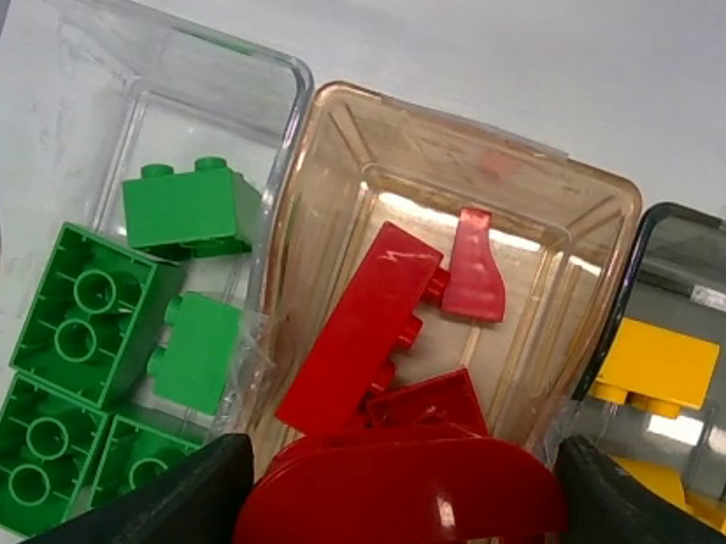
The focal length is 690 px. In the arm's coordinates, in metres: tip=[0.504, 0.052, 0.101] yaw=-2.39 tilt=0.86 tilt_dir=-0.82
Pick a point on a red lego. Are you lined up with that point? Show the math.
Red lego: at (348, 364)
Where the gripper would land if lowered vertically: (395, 451)
Error right in the image ≈ -0.015 m
Error up in the image ≈ 0.019 m
Image right, in the arm's axes = (cos(yaw), sin(yaw)) = (cos(-2.39), sin(-2.39)) = (-0.731, -0.683)
Image up, in the arm's axes = (-sin(yaw), cos(yaw)) = (0.683, -0.731)
Move = error right × image right + error up × image up = -0.015 × (-0.731, -0.683) + 0.019 × (0.683, -0.731) = (0.024, -0.004) m
Goal = tip + move = (0.504, 0.052) + (0.024, -0.004) = (0.528, 0.048) m
Distance to move = √(0.024² + (-0.004)²) = 0.024 m
Lined up (within 0.02 m)? 0.024 ≥ 0.02, so no
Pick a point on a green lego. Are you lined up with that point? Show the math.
Green lego: at (95, 320)
Where the gripper would land if lowered vertically: (395, 451)
Error right in the image ≈ -0.094 m
Error up in the image ≈ 0.031 m
Image right, in the arm's axes = (cos(yaw), sin(yaw)) = (cos(-2.39), sin(-2.39)) = (-0.731, -0.683)
Image up, in the arm's axes = (-sin(yaw), cos(yaw)) = (0.683, -0.731)
Move = error right × image right + error up × image up = -0.094 × (-0.731, -0.683) + 0.031 × (0.683, -0.731) = (0.090, 0.042) m
Goal = tip + move = (0.504, 0.052) + (0.090, 0.042) = (0.594, 0.094) m
Distance to move = √(0.090² + 0.042²) = 0.099 m
Lined up (within 0.02 m)? 0.099 ≥ 0.02, so no
